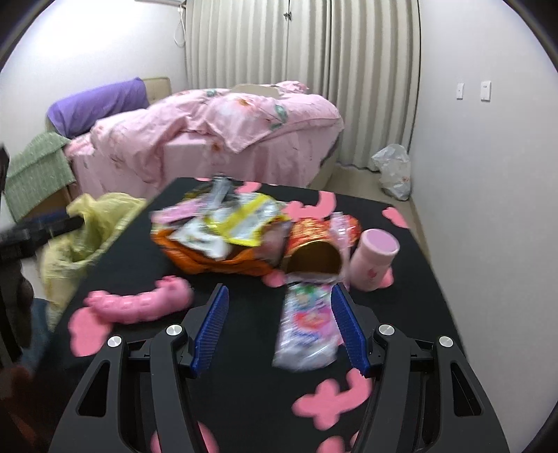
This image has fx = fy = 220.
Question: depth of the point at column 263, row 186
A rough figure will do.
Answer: 18 inches

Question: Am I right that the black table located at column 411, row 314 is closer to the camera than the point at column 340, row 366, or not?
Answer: no

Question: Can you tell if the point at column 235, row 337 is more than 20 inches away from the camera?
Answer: no

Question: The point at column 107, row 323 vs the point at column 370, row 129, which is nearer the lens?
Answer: the point at column 107, row 323

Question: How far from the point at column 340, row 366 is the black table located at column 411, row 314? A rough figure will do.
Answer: 5 inches

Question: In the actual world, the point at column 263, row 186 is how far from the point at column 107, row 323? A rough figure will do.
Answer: 15 inches

